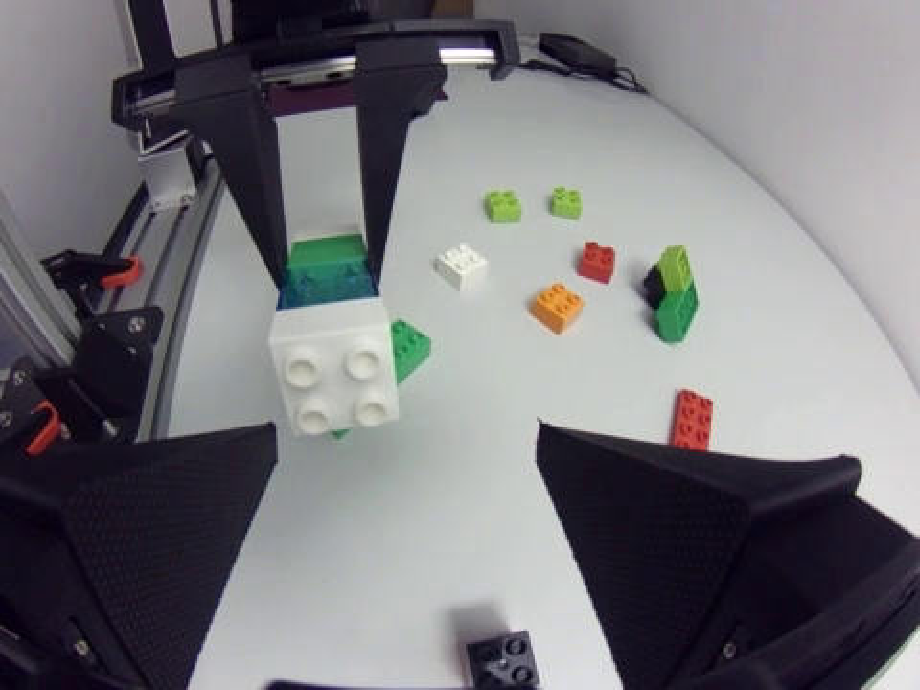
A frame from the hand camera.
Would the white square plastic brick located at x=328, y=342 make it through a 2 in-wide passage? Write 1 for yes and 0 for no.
1
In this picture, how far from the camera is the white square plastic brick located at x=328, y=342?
4.2 in
